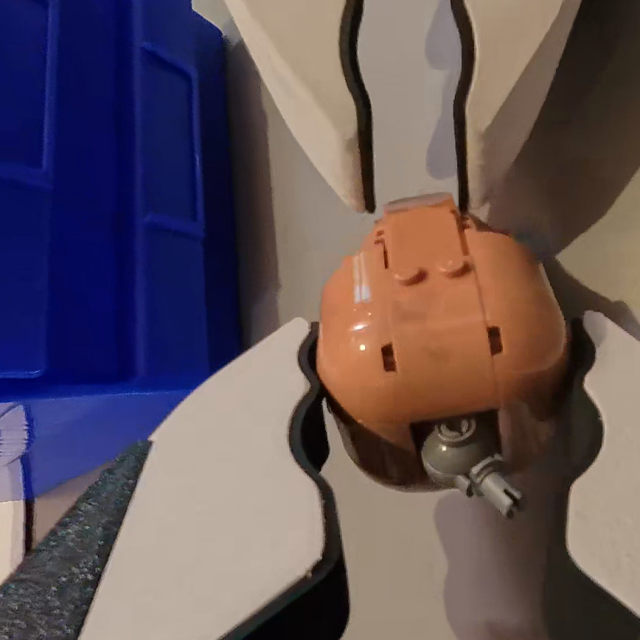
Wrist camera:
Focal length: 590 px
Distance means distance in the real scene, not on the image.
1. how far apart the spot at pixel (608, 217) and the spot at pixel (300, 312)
0.125 m
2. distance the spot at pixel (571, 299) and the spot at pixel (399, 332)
0.065 m
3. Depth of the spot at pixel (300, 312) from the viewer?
0.233 m
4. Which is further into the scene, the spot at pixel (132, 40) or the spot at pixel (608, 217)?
the spot at pixel (132, 40)
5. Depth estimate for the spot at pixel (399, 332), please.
0.099 m
